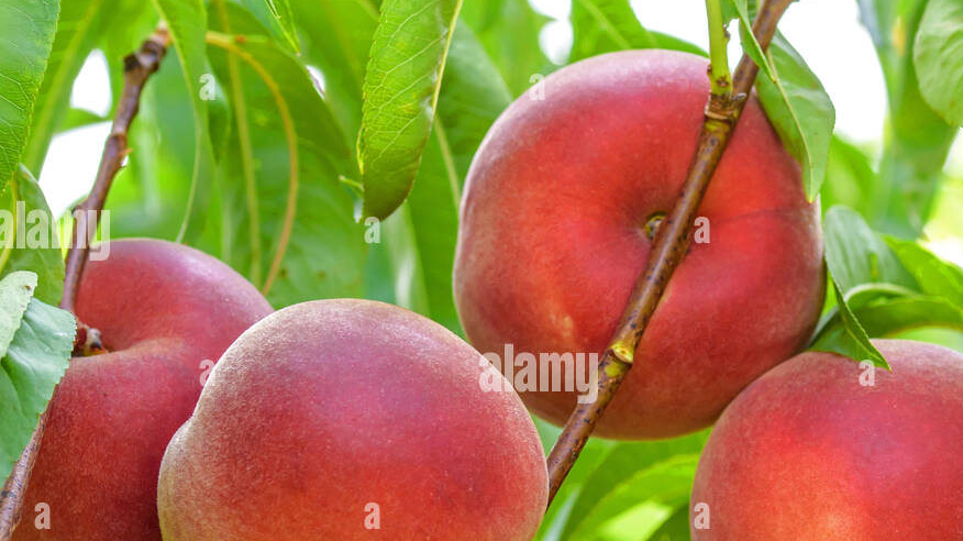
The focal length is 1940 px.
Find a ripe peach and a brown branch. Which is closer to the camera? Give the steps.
Ripe peach: pixel (352, 473), depth ≈ 33.7 cm
Brown branch: pixel (72, 284), depth ≈ 38.2 cm
Comparison: 33.7 < 38.2
Closer to the camera: ripe peach
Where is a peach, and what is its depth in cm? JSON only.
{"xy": [604, 230], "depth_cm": 40.0}
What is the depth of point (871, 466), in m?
0.374
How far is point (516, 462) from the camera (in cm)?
35.1
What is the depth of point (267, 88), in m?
0.477
